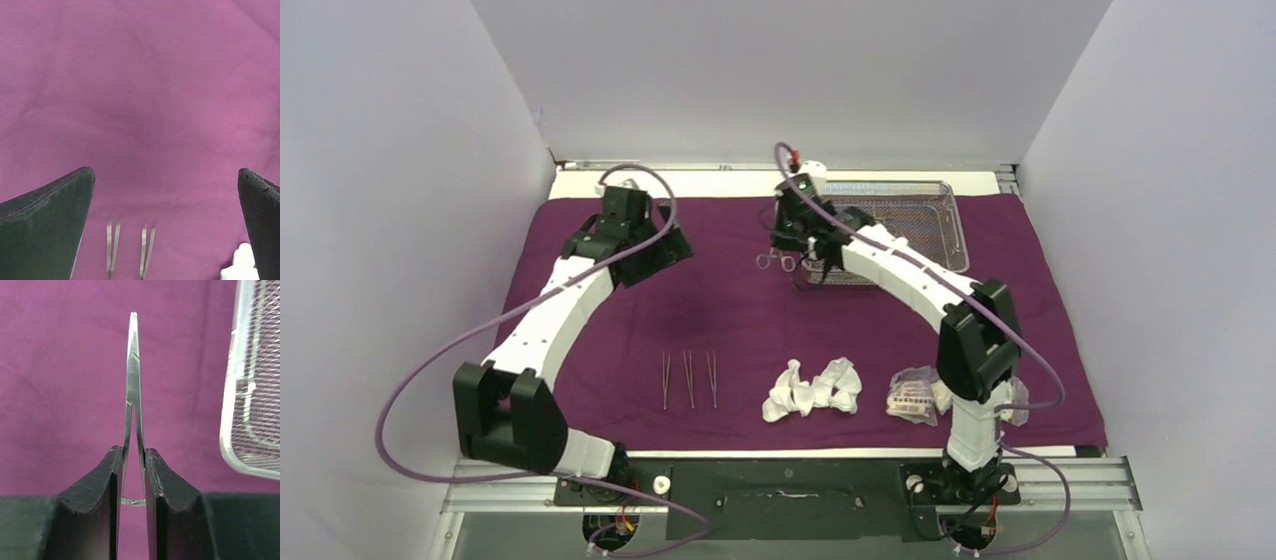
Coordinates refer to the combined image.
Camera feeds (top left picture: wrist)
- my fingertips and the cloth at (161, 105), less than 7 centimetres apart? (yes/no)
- No.
